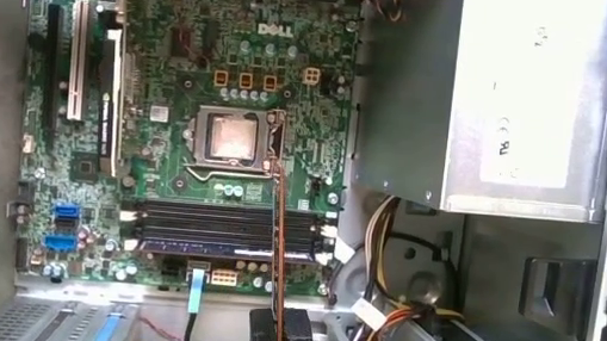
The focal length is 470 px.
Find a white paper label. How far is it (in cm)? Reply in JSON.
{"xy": [361, 308], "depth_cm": 35.1}
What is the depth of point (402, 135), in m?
0.280
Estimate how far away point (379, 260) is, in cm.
37.6
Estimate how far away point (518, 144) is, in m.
0.224
